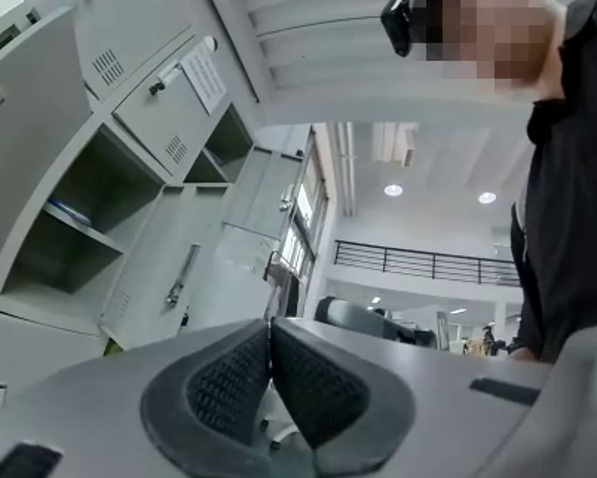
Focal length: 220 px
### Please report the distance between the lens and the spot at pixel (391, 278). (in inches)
242.9 inches.

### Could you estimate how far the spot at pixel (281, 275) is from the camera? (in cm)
249.1 centimetres.

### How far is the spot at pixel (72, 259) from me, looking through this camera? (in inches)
22.4 inches.

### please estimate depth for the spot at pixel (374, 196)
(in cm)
622.1 centimetres.

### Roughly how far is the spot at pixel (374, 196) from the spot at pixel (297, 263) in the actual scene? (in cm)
322.0 centimetres.

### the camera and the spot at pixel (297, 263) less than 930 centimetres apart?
Yep.

